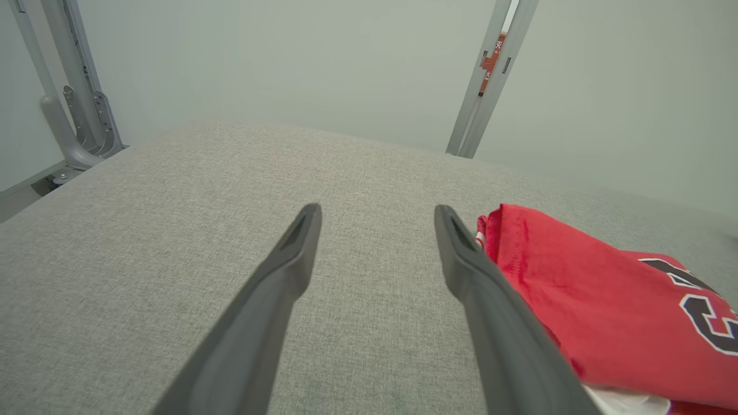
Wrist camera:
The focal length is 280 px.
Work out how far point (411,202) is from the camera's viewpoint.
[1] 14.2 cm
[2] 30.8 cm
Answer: [2] 30.8 cm
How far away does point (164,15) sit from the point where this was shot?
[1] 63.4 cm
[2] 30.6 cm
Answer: [1] 63.4 cm
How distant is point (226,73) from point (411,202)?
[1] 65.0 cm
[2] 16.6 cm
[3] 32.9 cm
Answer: [1] 65.0 cm
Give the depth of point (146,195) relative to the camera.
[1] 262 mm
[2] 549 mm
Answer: [1] 262 mm
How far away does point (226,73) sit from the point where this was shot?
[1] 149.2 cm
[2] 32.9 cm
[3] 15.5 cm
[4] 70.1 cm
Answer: [4] 70.1 cm
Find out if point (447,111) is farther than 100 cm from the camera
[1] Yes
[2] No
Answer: [2] No
